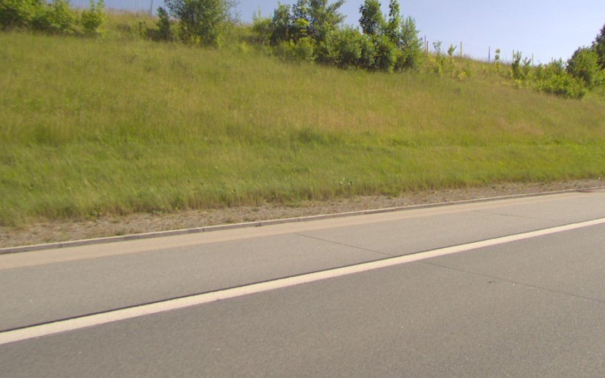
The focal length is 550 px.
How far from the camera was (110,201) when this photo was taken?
34.4 feet

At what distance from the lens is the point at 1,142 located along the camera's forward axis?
37.5ft

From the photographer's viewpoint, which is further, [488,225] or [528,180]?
[528,180]

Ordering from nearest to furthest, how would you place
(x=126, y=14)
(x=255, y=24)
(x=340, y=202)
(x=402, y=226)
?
(x=402, y=226), (x=340, y=202), (x=126, y=14), (x=255, y=24)

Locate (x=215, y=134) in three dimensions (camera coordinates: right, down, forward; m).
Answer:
(-2.29, -1.40, 14.72)

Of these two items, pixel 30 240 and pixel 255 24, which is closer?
pixel 30 240

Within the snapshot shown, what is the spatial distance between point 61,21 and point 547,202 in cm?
1665

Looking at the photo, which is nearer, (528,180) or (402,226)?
(402,226)

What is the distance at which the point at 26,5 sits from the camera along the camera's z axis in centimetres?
1788

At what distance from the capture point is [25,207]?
9.67 meters

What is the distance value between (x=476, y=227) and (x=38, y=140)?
9090 mm

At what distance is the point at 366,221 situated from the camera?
1056 cm

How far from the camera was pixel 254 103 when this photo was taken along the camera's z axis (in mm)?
16881

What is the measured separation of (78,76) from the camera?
15524mm

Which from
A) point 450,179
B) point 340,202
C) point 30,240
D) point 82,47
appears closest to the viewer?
point 30,240

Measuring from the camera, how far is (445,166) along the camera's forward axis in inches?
696

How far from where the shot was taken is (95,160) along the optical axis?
38.7ft

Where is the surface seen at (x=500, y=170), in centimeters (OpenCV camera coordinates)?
(687, -60, 1883)

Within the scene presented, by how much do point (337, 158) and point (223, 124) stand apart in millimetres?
3318

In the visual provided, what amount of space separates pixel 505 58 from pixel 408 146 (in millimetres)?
31260

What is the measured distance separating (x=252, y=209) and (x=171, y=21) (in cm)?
1334

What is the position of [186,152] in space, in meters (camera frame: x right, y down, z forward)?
(-2.74, -0.85, 13.32)

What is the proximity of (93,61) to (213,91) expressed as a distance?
3.66 m
